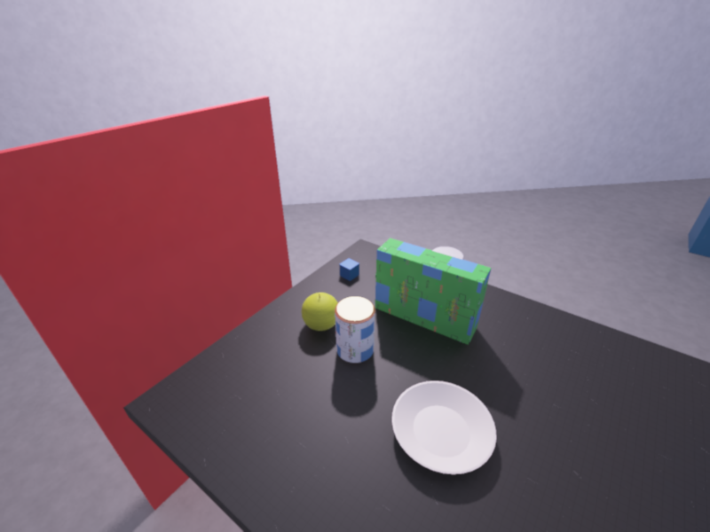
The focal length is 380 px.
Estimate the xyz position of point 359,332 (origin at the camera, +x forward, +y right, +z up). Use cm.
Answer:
(68.0, 0.9, -12.1)

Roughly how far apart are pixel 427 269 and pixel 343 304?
0.177 metres

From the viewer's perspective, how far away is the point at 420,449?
1.887 ft

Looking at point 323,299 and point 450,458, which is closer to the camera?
point 450,458

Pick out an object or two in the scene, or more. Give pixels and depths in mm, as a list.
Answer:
- cube (349,269): 932 mm
- can (355,329): 674 mm
- plate (444,427): 610 mm
- box (430,288): 748 mm

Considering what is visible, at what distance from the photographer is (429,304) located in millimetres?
770

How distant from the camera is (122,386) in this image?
1.011 m

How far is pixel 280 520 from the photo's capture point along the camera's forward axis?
50.4cm

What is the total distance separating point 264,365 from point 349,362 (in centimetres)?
16.2

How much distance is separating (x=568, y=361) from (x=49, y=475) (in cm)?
174.3

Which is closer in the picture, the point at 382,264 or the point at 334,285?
the point at 382,264

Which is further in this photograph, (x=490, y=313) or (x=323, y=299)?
(x=490, y=313)

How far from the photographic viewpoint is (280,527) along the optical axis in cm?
49.8

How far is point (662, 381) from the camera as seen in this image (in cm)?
68.9

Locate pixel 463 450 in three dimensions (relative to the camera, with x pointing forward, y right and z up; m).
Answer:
(0.578, 0.167, -0.284)

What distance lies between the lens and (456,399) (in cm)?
64.4

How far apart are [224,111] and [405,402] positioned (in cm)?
84.7

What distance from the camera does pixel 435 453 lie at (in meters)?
0.575
